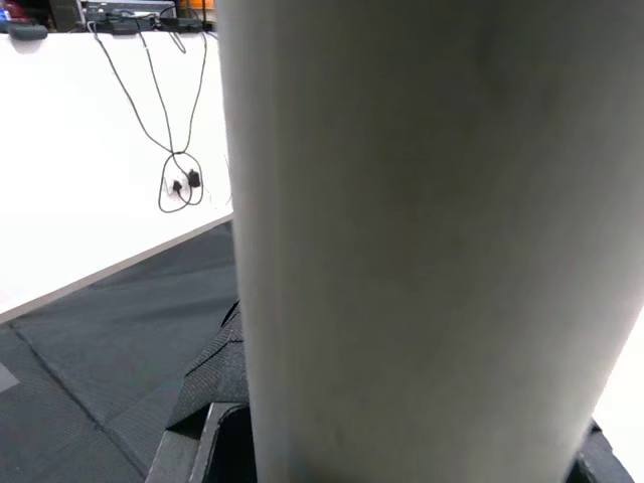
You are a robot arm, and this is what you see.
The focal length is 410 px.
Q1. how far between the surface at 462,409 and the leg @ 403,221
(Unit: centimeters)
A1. 2.8 centimeters.

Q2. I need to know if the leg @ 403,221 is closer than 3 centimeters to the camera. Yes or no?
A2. No.

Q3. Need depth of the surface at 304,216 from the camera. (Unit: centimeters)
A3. 4.5 centimeters.

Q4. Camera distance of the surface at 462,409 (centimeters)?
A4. 5.3 centimeters.

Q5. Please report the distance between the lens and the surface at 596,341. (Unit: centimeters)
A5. 5.2 centimeters.

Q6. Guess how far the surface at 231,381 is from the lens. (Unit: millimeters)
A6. 66 millimeters.

